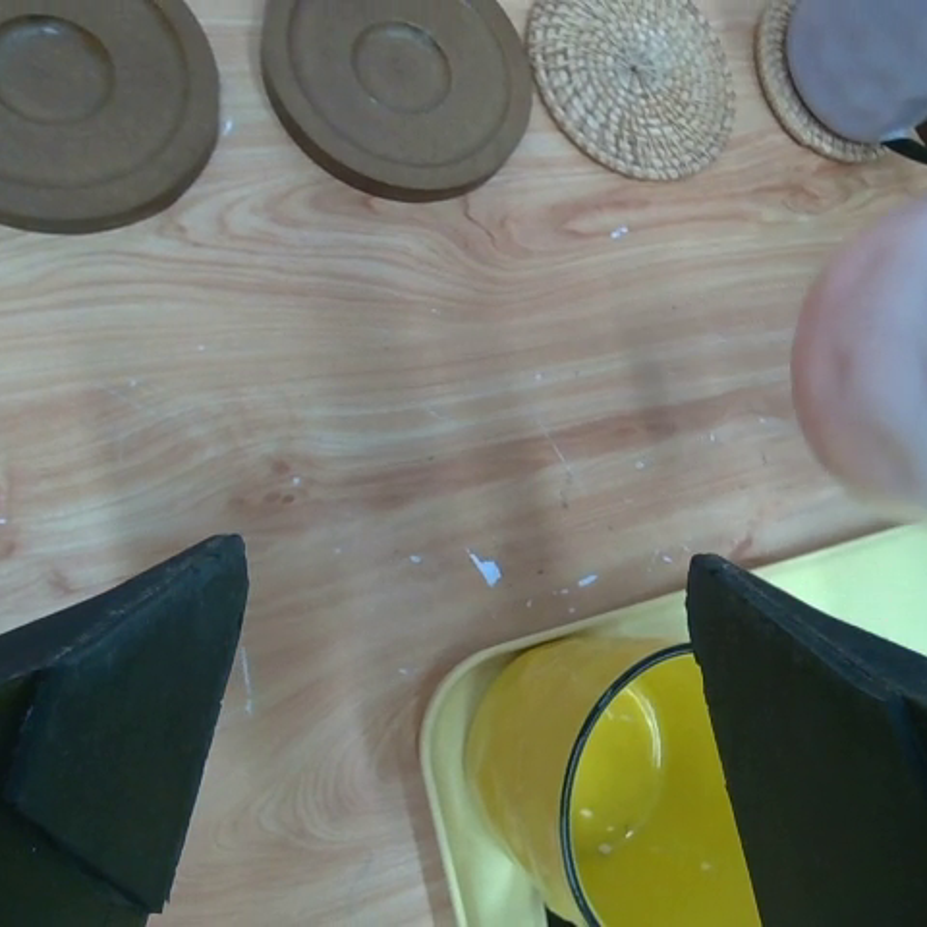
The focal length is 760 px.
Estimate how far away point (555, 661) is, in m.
0.245
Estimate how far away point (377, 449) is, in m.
0.277
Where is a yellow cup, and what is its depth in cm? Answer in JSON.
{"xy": [638, 819], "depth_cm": 27.1}
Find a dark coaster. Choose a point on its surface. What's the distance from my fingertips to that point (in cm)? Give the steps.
Where the fingertips would meet: at (464, 564), depth: about 14.9 cm
Dark coaster: at (406, 95), depth: about 29.7 cm
Ahead = object depth - fingertip depth = 29.7 - 14.9 = 14.8 cm
Right of the fingertips: about -2.4 cm
Down from the fingertips: about -16.7 cm
Distance = sqrt(ahead^2 + right^2 + down^2) = sqrt(14.8^2 + (-2.4)^2 + (-16.7)^2) = 22.4 cm
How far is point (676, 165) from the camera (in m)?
0.341
